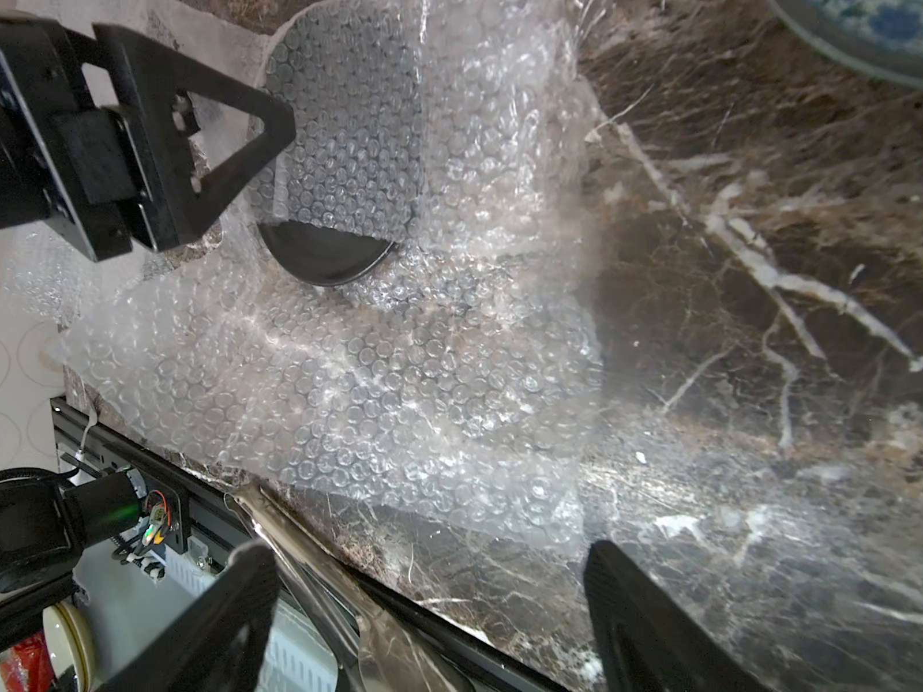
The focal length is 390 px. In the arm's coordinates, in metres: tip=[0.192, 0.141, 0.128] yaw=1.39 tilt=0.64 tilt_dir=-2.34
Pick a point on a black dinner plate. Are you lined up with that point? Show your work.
Black dinner plate: at (325, 255)
Where the gripper would land if lowered vertically: (558, 424)
Offset right in the picture ≈ -0.146 m
Offset up in the picture ≈ 0.082 m
Picture right, in the arm's axes = (cos(yaw), sin(yaw)) = (cos(1.39), sin(1.39)) = (0.180, 0.984)
Picture up, in the arm's axes = (-sin(yaw), cos(yaw)) = (-0.984, 0.180)
Move = offset right × picture right + offset up × picture up = -0.146 × (0.180, 0.984) + 0.082 × (-0.984, 0.180) = (-0.107, -0.129) m
Target = tip + move = (0.192, 0.141) + (-0.107, -0.129) = (0.085, 0.012) m
Distance to move = √((-0.107)² + (-0.129)²) = 0.168 m
Lined up (within 0.02 m)? 0.168 ≥ 0.02, so no
